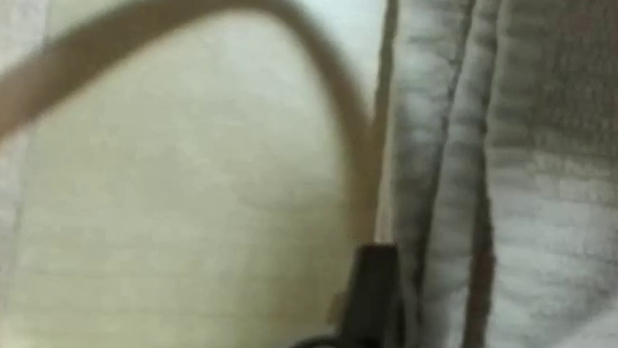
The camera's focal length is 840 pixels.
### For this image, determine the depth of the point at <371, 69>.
7.0 in

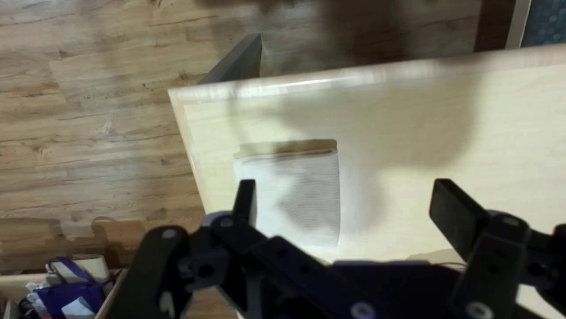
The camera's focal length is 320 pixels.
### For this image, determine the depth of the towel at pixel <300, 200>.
24.4 in

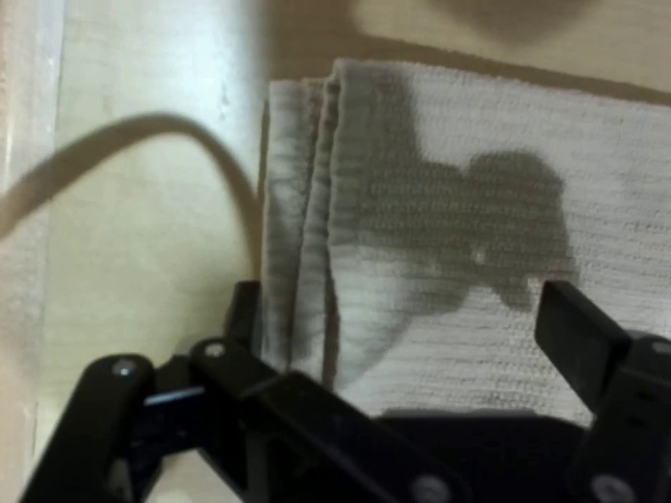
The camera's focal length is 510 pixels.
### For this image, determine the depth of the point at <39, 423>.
5.8 in

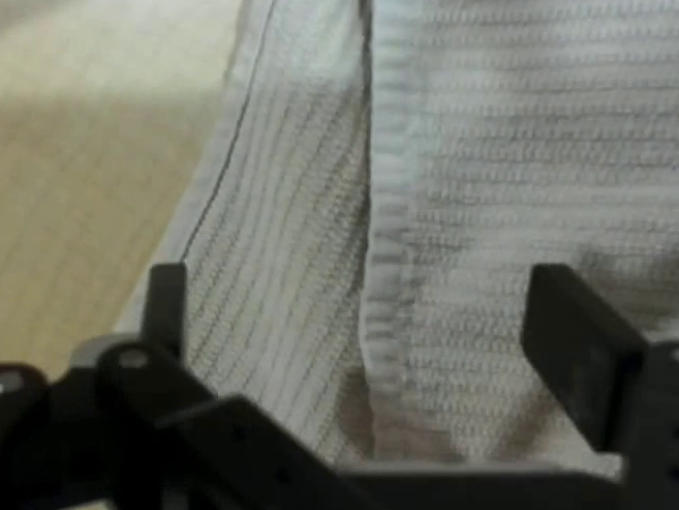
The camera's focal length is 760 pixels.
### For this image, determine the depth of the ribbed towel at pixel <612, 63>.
8.1 in

